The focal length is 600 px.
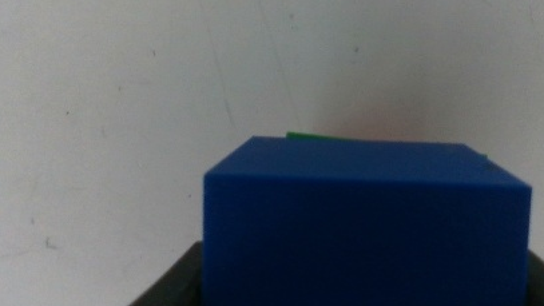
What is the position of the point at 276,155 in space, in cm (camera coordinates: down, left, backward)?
(0.1, -0.1, -14.0)

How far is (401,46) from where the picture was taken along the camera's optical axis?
24.4 centimetres

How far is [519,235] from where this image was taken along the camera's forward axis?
0.11m

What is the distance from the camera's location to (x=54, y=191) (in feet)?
0.80

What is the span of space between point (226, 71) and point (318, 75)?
3.7 cm

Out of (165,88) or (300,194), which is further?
(165,88)

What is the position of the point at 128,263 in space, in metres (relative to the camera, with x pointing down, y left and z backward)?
(0.043, 0.055, -0.241)

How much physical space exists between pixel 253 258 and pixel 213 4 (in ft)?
0.52

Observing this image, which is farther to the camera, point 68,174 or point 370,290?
point 68,174

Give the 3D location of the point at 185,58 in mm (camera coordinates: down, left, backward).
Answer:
(-38, 35, -245)

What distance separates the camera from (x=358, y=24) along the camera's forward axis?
245 mm

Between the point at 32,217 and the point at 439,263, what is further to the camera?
the point at 32,217

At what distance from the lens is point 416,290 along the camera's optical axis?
11.1cm

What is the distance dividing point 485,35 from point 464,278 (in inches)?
6.36

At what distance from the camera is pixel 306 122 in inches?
9.56

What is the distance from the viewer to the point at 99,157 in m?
0.24

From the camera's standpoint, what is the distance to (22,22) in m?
0.25

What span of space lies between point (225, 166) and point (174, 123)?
0.13 meters

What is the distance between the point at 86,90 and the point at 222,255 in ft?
0.51

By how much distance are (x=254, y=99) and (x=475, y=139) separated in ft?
0.30

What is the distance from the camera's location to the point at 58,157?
0.24 meters
